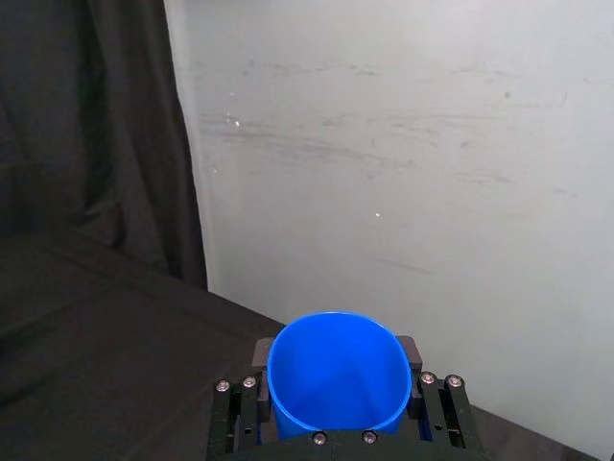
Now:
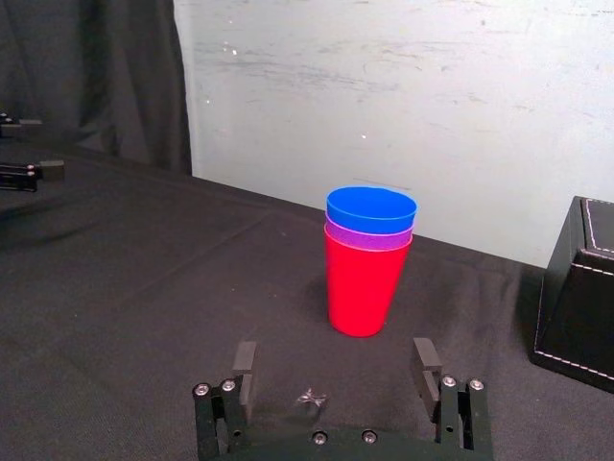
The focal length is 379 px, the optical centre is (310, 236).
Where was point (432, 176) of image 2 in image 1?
[456, 260]
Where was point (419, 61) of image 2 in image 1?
[435, 137]
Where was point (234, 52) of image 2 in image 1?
[237, 123]
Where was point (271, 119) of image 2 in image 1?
[278, 192]
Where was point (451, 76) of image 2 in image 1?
[472, 153]
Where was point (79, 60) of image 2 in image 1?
[80, 145]
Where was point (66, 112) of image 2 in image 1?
[70, 198]
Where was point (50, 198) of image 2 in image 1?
[23, 325]
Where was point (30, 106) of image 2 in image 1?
[33, 196]
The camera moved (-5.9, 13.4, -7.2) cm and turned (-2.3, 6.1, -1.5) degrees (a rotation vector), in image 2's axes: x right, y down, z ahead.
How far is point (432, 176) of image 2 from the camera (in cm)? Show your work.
Match in image 1: (456, 260)
Lens distortion: small
Corrected for the turn = (456, 260) rotated by (2.3, -6.1, 1.5) degrees = (411, 247)
Disparity in y = 247 - 176 = 71 px
Pixels from centre = 247 - 236 = 11 px
Depth = (focal length × move down - pixels from centre × move ahead) / disparity = (379 × 13.4 - 11 × (-7.2)) / 71 = (5078.6 - (-79.2)) / 71 = 5157.8 / 71 = 72.6 cm
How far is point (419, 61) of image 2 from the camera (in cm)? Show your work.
Match in image 1: (435, 137)
Lens distortion: small
Corrected for the turn = (435, 137) rotated by (2.3, -6.1, 1.5) degrees = (395, 126)
Disparity in y = 126 - 61 = 65 px
Pixels from centre = 126 - 236 = -110 px
Depth = (focal length × move down - pixels from centre × move ahead) / disparity = (379 × 13.4 - (-110) × (-7.2)) / 65 = (5078.6 - 792) / 65 = 4286.6 / 65 = 65.9 cm
